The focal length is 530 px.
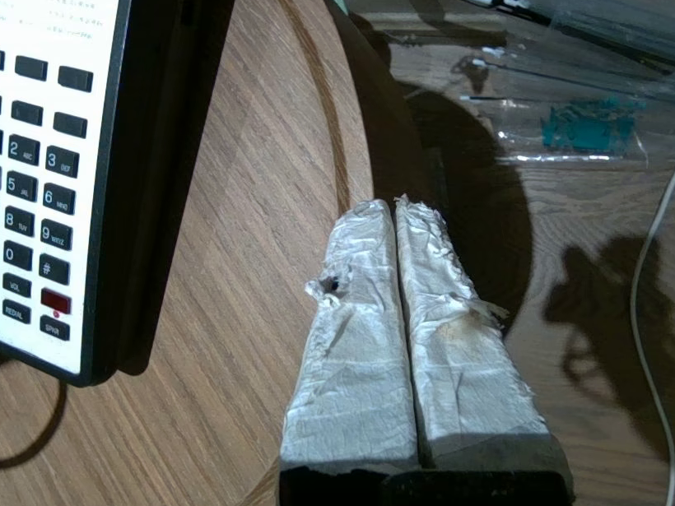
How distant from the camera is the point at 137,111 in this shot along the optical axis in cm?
20.7

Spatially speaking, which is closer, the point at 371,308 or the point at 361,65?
the point at 371,308

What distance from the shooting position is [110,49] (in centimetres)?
19.4

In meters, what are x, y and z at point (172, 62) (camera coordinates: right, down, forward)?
(-0.067, -0.077, 0.215)

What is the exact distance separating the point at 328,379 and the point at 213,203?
0.17 m

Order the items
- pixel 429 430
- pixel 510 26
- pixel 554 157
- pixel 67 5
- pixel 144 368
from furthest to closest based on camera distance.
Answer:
1. pixel 554 157
2. pixel 510 26
3. pixel 144 368
4. pixel 67 5
5. pixel 429 430

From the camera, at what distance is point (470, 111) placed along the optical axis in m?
0.75

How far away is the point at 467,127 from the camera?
75.8cm

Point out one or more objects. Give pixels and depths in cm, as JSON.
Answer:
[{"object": "table", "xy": [244, 199], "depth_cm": 22.8}, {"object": "keys", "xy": [18, 191], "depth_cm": 21.9}]

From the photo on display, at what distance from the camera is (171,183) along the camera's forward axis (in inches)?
9.46

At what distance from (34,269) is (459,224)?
2.103 ft

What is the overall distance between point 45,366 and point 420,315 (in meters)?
0.21

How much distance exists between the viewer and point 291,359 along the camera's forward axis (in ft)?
0.73

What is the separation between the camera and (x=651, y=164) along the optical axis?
681mm

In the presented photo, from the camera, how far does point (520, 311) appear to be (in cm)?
77.4

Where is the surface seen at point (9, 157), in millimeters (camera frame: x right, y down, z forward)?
(-133, -39, 217)

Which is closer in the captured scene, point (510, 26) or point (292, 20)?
point (292, 20)

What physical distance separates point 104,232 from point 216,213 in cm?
4.6
